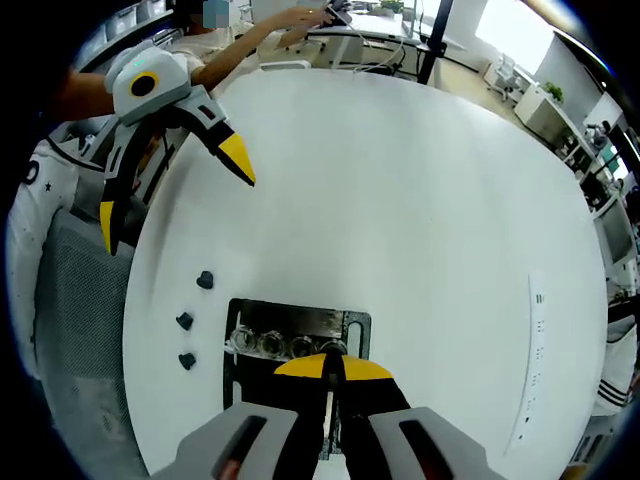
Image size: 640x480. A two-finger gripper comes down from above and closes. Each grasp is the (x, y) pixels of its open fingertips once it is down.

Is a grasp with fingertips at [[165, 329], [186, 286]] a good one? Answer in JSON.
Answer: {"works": false, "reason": "misses"}

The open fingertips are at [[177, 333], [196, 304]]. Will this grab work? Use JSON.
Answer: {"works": true}

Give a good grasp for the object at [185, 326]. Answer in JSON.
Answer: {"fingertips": [[187, 302], [187, 339]]}

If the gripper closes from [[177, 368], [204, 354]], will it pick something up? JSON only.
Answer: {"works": true}

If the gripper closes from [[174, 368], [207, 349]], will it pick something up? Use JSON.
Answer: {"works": true}

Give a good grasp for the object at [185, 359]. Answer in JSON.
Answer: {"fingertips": [[180, 365], [199, 353]]}

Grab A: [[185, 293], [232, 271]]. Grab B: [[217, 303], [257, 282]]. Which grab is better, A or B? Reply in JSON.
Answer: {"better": "A", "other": "misses"}

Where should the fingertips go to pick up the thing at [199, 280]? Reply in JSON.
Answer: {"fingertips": [[191, 292], [224, 269]]}

